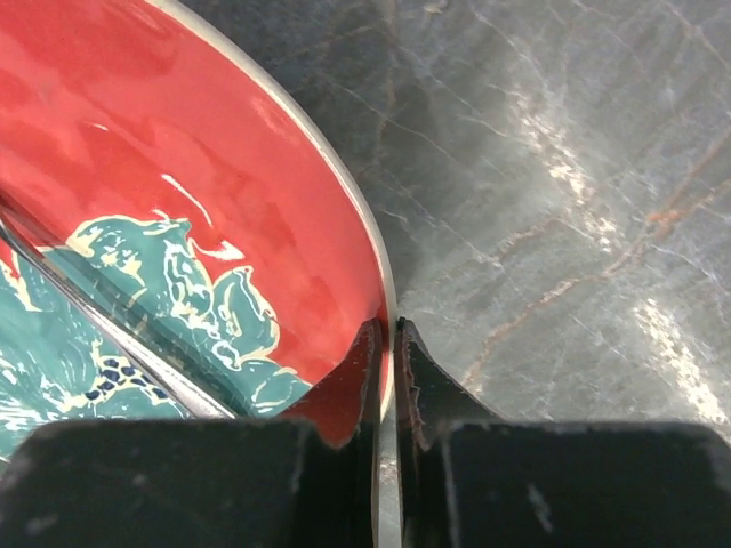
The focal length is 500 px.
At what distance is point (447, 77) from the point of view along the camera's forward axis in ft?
0.481

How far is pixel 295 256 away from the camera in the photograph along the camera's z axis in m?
0.159

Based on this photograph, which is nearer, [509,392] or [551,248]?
[551,248]

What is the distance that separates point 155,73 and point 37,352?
0.128 meters

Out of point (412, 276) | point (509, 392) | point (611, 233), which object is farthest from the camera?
point (509, 392)

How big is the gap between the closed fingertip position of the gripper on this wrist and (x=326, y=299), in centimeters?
2.7

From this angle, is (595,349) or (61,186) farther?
(595,349)

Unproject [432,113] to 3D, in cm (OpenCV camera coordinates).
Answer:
(2.1, -5.0, 15.3)

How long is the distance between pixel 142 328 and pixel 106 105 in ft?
0.265

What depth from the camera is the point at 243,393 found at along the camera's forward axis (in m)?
0.198

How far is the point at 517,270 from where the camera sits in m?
0.176

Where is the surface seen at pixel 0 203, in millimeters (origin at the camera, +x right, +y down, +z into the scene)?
(-121, -23, 170)

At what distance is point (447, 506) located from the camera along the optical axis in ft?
0.104

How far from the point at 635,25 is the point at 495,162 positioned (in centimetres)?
5.3

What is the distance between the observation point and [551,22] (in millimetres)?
135

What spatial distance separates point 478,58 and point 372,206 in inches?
2.28

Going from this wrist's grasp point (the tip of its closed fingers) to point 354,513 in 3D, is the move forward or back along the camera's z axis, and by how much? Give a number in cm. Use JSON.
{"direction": "back", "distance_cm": 9.1}

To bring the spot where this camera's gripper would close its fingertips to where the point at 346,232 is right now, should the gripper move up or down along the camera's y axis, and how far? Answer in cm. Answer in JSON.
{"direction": "up", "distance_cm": 3.0}

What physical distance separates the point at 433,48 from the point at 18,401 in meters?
0.217

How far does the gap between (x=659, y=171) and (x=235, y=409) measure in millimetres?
177

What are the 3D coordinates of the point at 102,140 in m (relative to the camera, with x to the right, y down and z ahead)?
(-0.079, -0.040, 0.153)

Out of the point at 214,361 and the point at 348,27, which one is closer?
the point at 348,27

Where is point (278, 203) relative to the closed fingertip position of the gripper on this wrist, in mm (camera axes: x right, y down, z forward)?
(-34, -39, 2)

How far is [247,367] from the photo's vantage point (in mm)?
191

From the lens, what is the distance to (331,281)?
16.0 cm

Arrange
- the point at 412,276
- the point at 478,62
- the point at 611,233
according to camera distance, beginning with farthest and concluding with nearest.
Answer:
the point at 412,276 → the point at 611,233 → the point at 478,62

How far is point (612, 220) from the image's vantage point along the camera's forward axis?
16.2 centimetres
